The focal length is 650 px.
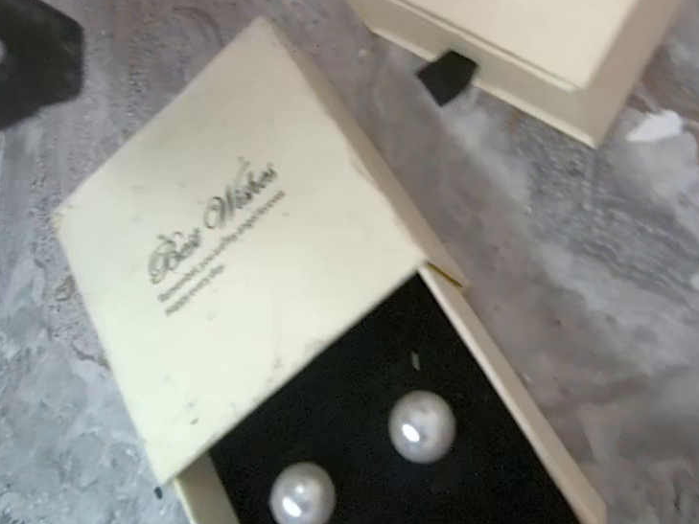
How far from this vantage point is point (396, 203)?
143 mm

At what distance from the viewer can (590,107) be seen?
0.136 meters

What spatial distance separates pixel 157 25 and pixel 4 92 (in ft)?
0.357

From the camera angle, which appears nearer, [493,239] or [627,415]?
[627,415]

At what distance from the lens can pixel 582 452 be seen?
0.146m

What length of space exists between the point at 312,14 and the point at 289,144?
0.069 meters

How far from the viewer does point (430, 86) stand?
0.154 m

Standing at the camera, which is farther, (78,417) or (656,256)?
(78,417)

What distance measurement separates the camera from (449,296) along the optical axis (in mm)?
139

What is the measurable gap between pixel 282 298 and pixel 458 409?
45mm

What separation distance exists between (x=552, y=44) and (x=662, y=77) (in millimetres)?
42

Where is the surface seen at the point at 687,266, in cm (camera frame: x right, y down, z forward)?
(8.0, 0.1, 14.3)

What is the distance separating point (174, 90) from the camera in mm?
223

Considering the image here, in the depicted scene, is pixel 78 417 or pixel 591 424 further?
pixel 78 417

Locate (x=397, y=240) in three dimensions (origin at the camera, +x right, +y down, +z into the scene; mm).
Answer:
(11, -5, 137)

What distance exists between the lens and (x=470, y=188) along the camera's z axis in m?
0.171

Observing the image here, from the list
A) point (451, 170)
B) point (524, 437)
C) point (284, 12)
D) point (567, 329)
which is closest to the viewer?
point (524, 437)

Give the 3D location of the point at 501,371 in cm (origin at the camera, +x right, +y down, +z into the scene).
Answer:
(3.3, 2.1, 13.4)

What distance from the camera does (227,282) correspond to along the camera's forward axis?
154mm

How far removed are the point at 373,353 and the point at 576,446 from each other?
5.2 centimetres

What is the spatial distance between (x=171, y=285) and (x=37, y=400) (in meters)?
0.089

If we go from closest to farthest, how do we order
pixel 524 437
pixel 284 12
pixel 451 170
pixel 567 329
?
pixel 524 437, pixel 567 329, pixel 451 170, pixel 284 12

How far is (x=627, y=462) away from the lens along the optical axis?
14.1cm
